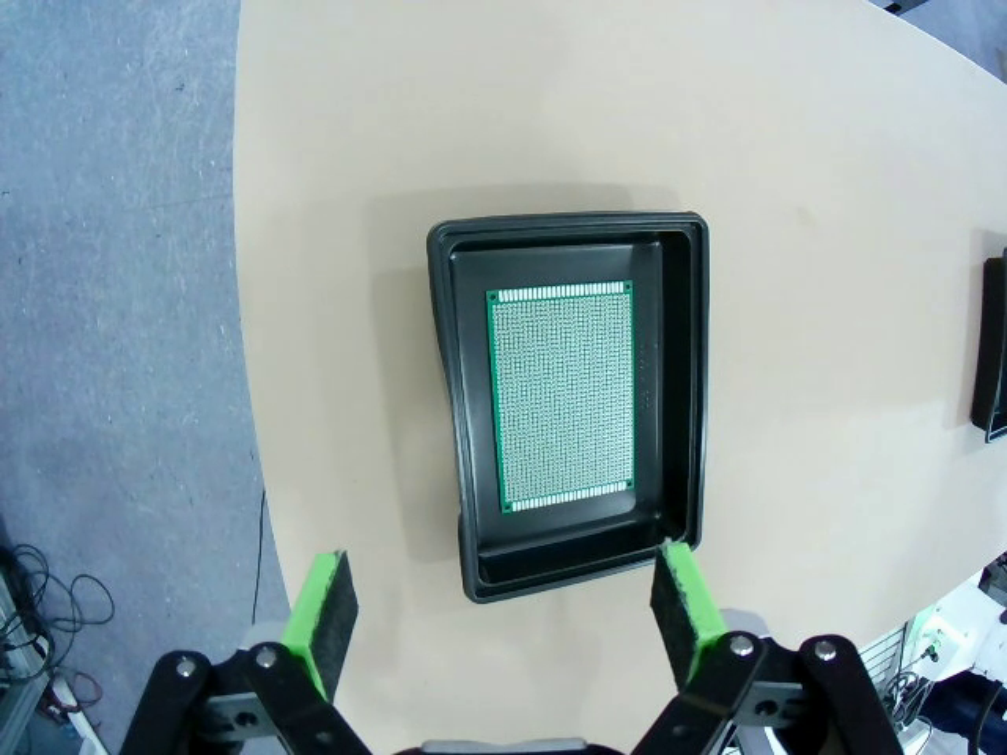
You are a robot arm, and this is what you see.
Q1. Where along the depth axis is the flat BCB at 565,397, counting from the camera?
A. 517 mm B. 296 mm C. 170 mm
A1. B

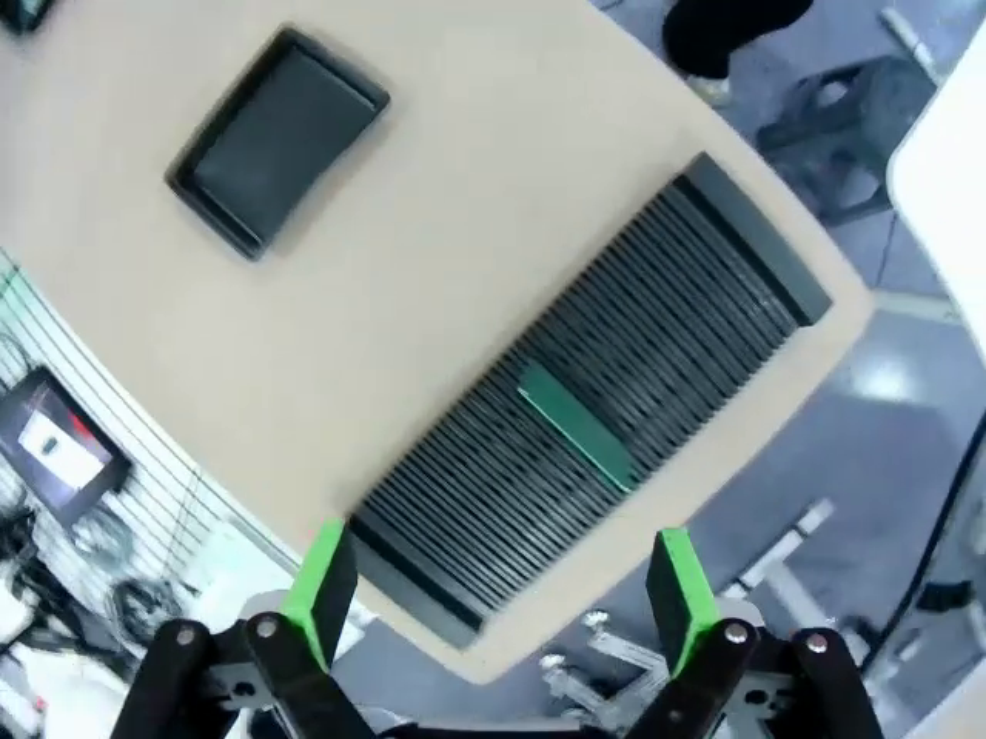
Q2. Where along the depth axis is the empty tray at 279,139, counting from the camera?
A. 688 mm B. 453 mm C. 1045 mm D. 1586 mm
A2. B

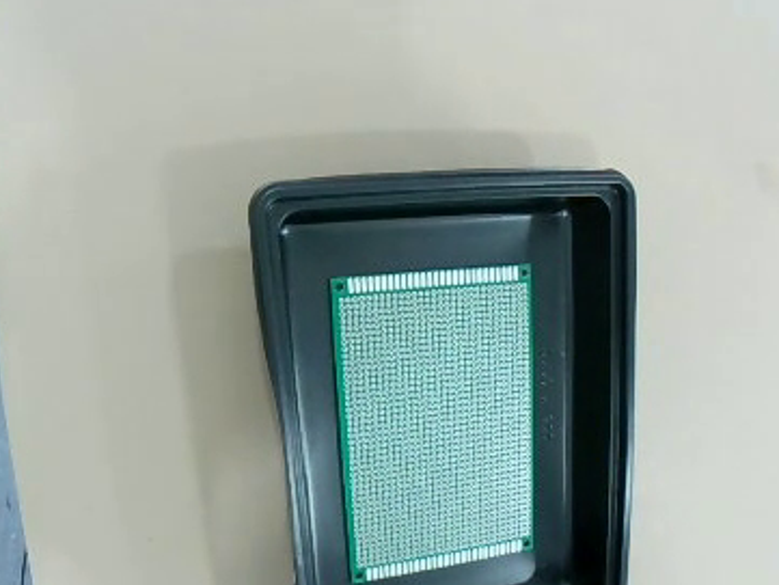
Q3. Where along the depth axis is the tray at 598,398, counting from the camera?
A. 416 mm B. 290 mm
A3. B

